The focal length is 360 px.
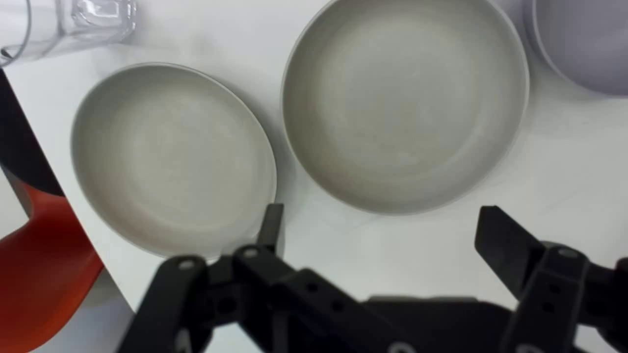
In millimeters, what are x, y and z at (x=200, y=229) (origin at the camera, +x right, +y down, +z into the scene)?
(-147, 66, 459)

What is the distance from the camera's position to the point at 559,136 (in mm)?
371

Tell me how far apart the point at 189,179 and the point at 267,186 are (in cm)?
9.6

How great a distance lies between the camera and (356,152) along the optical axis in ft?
1.250

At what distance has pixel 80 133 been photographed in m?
0.394

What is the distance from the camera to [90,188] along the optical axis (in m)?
0.423

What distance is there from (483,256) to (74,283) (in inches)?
23.53

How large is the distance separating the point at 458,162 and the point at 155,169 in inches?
13.64

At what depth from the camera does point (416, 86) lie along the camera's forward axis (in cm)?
35.2

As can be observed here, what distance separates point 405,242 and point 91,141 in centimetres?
38.3

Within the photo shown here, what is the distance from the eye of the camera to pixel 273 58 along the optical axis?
0.370 metres

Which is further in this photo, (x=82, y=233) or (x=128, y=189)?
(x=82, y=233)

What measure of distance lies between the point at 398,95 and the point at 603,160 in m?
0.227

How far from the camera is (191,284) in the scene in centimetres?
9.9

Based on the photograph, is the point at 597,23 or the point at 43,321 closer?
the point at 597,23

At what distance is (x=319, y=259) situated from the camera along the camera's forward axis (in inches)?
18.06

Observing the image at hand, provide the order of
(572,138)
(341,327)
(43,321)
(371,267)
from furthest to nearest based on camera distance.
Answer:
(43,321) → (371,267) → (572,138) → (341,327)

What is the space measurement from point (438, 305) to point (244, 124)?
0.338 m

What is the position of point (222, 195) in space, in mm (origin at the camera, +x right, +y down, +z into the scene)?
(-112, 21, 436)

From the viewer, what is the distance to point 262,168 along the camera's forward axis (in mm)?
417

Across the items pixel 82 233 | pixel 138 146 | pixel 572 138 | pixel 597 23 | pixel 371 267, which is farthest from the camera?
pixel 82 233

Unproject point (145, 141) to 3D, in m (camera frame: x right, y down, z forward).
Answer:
(-0.197, -0.042, 0.418)

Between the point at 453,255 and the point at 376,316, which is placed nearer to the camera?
the point at 376,316
